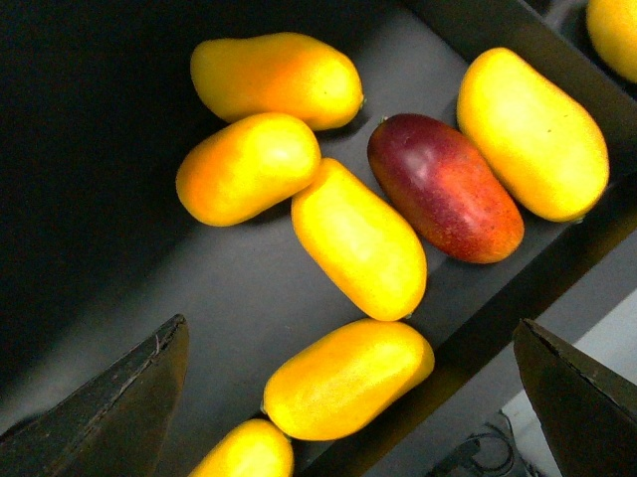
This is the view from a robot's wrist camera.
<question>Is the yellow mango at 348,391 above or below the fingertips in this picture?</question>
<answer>below</answer>
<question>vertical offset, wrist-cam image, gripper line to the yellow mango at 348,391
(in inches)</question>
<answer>down 5.2 inches</answer>
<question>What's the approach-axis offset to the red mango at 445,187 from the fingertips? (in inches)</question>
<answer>5.5 inches</answer>
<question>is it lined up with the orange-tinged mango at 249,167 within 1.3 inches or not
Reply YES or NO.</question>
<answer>NO</answer>
